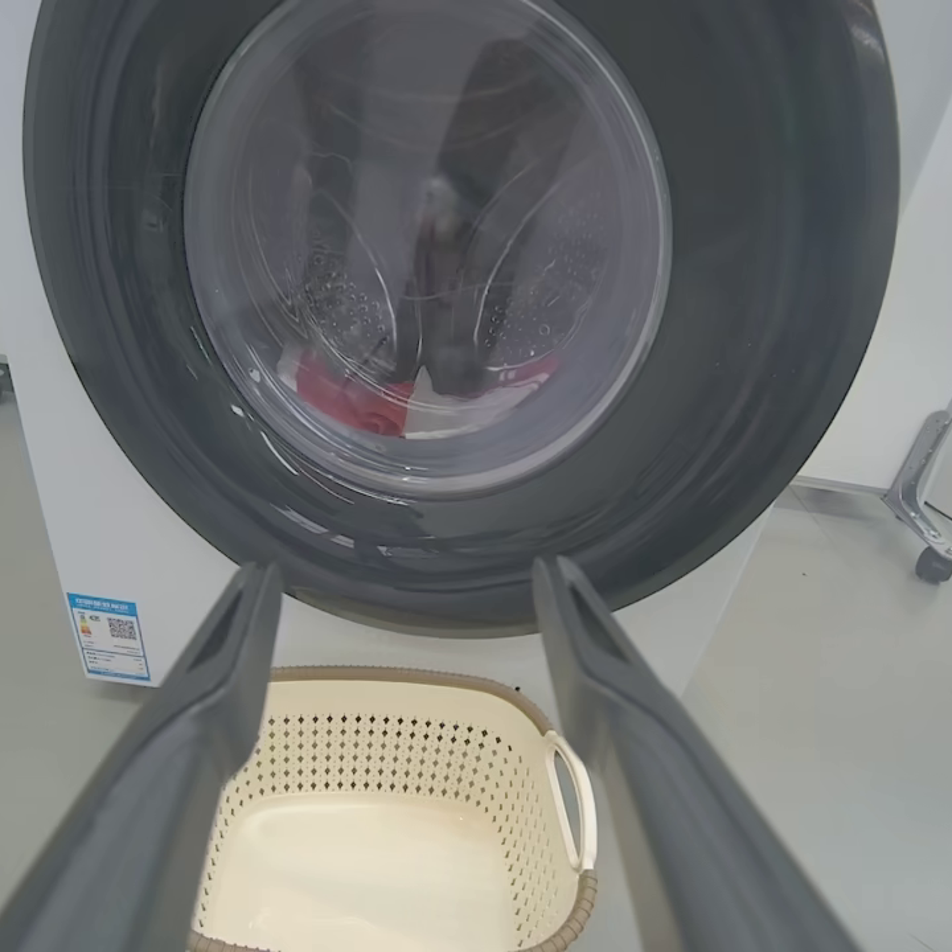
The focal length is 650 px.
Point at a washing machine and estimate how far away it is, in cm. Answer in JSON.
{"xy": [434, 255], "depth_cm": 45.0}
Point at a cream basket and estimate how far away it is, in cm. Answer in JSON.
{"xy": [393, 844], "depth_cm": 52.5}
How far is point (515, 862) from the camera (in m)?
0.496
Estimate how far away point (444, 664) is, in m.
0.563
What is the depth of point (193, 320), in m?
0.424
